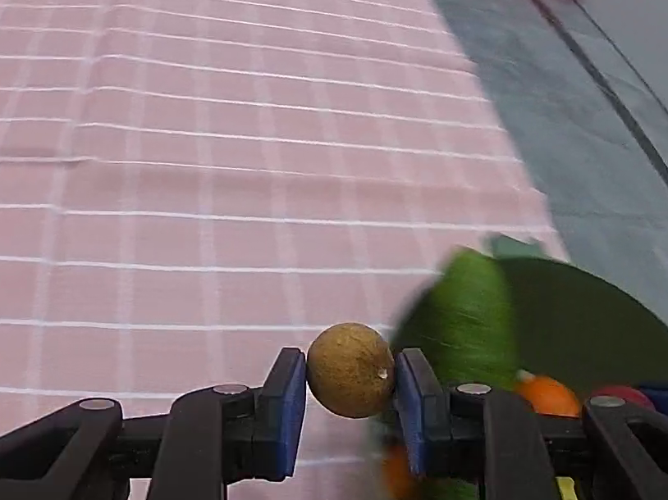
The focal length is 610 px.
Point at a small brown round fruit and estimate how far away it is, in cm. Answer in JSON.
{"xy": [350, 370], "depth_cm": 14.7}
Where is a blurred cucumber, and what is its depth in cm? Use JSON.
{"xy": [471, 320], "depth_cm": 24.2}
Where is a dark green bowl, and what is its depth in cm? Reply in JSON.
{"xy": [610, 329], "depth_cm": 31.3}
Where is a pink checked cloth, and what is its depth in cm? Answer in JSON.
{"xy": [110, 132], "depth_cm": 37.9}
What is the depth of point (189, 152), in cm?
38.9
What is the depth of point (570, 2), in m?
1.953
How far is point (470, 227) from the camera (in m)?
0.421
